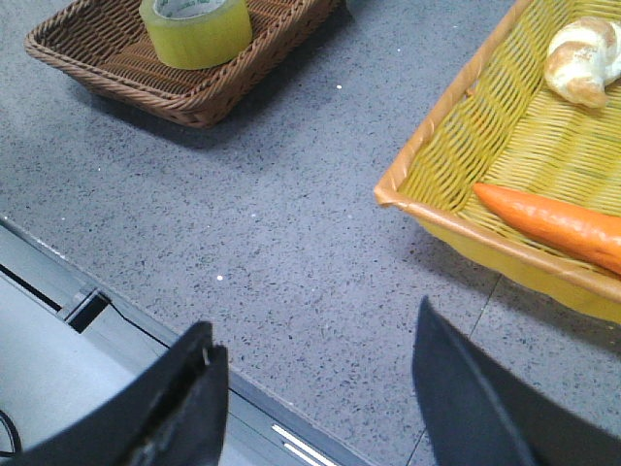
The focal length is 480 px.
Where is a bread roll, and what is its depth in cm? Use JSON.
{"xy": [582, 60], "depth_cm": 39.4}
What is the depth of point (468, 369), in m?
0.085
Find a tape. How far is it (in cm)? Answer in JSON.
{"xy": [199, 34], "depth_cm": 48.1}
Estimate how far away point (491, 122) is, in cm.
39.0
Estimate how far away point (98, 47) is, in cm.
54.2
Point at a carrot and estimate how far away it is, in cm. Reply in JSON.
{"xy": [553, 221], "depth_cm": 30.9}
